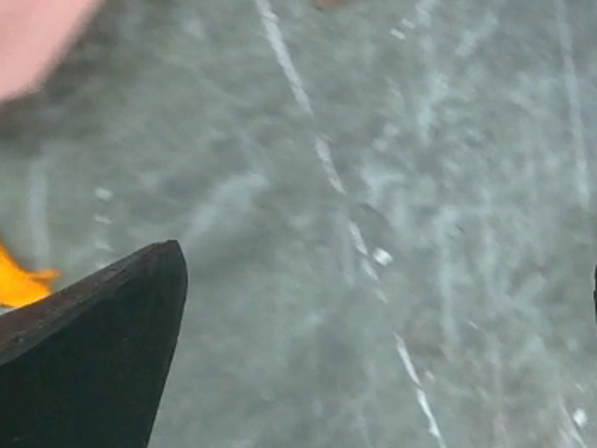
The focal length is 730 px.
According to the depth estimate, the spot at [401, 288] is 352 millimeters from the camera.
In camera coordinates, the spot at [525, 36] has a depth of 421 millimeters.
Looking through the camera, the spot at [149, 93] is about 324 millimeters away.
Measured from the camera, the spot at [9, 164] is 297 millimeters away.
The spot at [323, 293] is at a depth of 336 millimeters.
